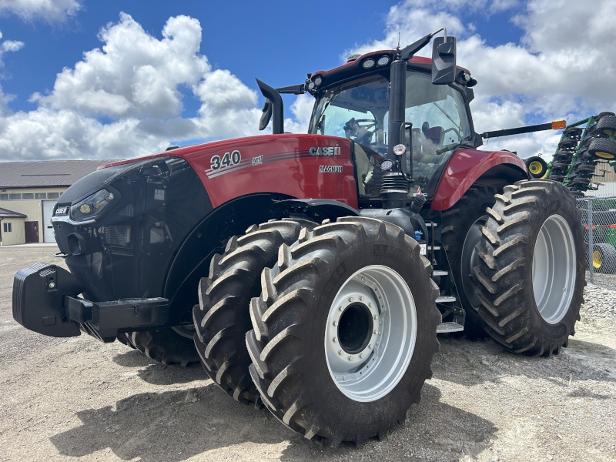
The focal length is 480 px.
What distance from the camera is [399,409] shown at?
307 centimetres

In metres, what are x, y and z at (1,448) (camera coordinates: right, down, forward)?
(-1.91, 1.35, 2.95)

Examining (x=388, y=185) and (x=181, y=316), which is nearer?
(x=181, y=316)

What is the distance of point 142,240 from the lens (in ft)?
10.9

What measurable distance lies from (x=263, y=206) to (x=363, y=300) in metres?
1.24

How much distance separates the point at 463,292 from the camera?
4879mm

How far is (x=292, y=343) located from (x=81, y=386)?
2.51 m

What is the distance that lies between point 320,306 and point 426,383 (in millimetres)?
1741

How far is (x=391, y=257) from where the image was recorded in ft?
10.3

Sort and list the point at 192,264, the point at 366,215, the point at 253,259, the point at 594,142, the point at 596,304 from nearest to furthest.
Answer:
the point at 253,259 < the point at 192,264 < the point at 366,215 < the point at 596,304 < the point at 594,142

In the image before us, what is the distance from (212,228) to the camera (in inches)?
145

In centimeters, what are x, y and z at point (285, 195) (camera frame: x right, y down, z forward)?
(-19, -30, 396)

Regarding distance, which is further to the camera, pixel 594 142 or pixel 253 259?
pixel 594 142

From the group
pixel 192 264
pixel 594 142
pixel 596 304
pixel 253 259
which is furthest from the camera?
pixel 594 142

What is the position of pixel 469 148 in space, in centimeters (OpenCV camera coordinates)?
(184, -94, 542)

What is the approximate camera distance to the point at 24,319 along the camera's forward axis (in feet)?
9.80

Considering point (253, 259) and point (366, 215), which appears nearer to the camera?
point (253, 259)

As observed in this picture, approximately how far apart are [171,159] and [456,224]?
9.81ft

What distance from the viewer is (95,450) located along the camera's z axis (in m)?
2.91

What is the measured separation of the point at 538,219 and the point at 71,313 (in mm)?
4072

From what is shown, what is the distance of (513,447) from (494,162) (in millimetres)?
3157

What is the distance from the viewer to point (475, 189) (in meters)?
5.22

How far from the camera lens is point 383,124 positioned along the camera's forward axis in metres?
4.75
